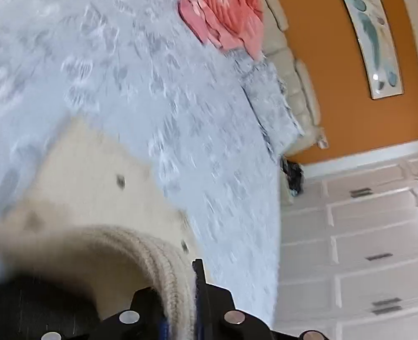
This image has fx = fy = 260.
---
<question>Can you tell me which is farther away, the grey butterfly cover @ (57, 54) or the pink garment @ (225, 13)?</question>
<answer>the pink garment</answer>
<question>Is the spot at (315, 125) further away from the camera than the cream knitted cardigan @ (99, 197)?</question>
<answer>yes</answer>
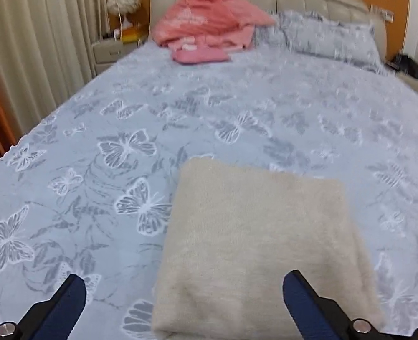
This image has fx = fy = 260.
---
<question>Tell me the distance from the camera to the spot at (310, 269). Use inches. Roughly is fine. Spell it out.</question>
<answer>nine inches</answer>
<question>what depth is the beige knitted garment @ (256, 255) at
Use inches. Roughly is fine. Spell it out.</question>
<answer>ten inches</answer>
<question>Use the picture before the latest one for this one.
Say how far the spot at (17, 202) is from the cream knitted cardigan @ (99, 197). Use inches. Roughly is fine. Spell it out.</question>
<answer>six inches</answer>
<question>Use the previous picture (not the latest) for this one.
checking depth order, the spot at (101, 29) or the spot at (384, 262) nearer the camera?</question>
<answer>the spot at (101, 29)</answer>
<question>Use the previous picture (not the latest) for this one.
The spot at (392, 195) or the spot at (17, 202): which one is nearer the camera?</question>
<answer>the spot at (17, 202)</answer>
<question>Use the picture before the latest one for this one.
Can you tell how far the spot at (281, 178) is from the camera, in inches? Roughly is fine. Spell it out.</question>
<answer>ninety-seven inches</answer>
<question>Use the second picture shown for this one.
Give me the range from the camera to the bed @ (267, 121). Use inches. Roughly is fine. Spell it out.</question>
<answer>twenty-four inches</answer>
